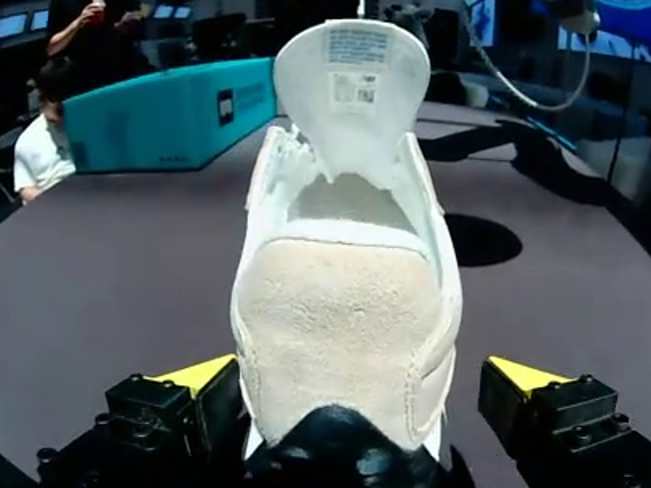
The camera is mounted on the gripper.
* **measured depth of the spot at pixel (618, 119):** 1728 mm.
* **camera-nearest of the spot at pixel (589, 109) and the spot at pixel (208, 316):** The spot at pixel (208, 316).
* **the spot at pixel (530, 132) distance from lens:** 666 mm.
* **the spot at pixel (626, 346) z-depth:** 159 mm.
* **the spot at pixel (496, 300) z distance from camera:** 217 mm.
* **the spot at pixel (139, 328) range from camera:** 206 mm.
